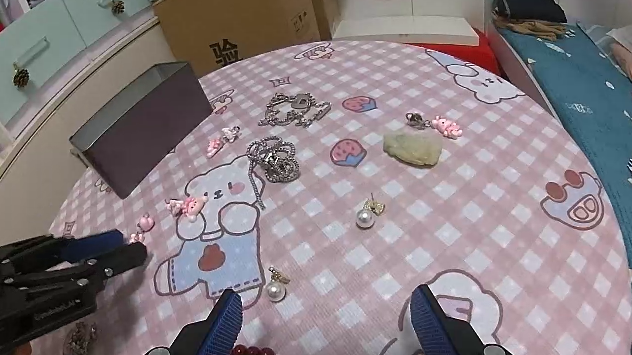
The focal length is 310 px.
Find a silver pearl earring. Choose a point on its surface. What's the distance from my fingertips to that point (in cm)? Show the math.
Where the fingertips would meet: at (325, 303), depth ≈ 12.9 cm
Silver pearl earring: at (277, 288), depth ≈ 16.4 cm
Ahead = object depth - fingertip depth = 16.4 - 12.9 = 3.5 cm
Right of the fingertips ≈ -2.6 cm
Down from the fingertips ≈ 0.1 cm
Straight-line distance = sqrt(ahead^2 + right^2 + down^2) = sqrt(3.5^2 + (-2.6)^2 + 0.1^2) = 4.4 cm
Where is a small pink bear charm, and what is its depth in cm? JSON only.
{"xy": [444, 125], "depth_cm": 21.6}
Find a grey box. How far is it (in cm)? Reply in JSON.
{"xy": [140, 125], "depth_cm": 24.5}
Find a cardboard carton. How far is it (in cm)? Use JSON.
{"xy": [255, 7], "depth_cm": 72.0}
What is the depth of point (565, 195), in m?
0.162
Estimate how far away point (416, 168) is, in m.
0.202
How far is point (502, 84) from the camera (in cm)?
24.6
